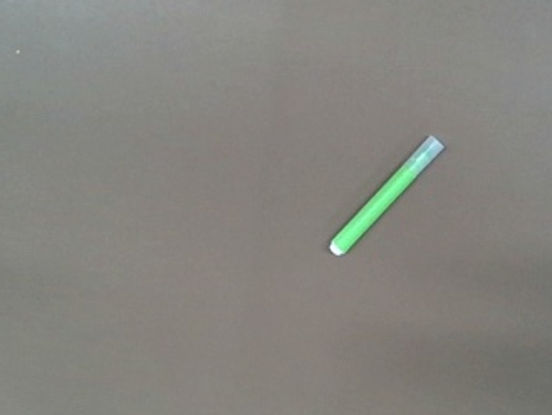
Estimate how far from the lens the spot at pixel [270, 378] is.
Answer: Roughly 0.610m from the viewpoint.
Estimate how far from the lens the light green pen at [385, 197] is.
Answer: Roughly 0.559m from the viewpoint.
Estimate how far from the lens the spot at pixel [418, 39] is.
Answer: Roughly 0.541m from the viewpoint.
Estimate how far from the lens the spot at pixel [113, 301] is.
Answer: Roughly 0.607m from the viewpoint.
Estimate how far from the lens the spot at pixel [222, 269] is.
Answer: Roughly 0.593m from the viewpoint.
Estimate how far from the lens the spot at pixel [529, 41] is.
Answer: Roughly 0.534m from the viewpoint.
